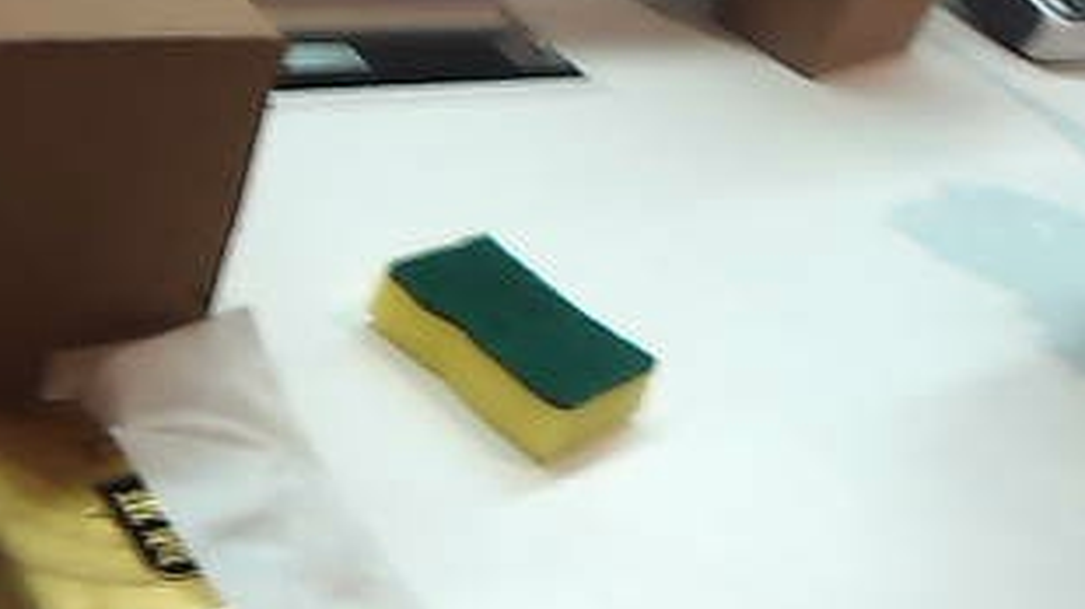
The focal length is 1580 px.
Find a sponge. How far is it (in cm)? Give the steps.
Position in the image: (540, 372)
Endpoints: (397, 263), (617, 425)
Size in pixels = sqrt((617 - 397)**2 + (425 - 263)**2) = 273 px
True size ~ 11.1 cm
Distance = focal length * true size / size in pixels = 1580 * 11.1 / 273 = 64.2 cm
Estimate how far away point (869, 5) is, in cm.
108.1
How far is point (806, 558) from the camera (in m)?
0.628
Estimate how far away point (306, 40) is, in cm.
87.0
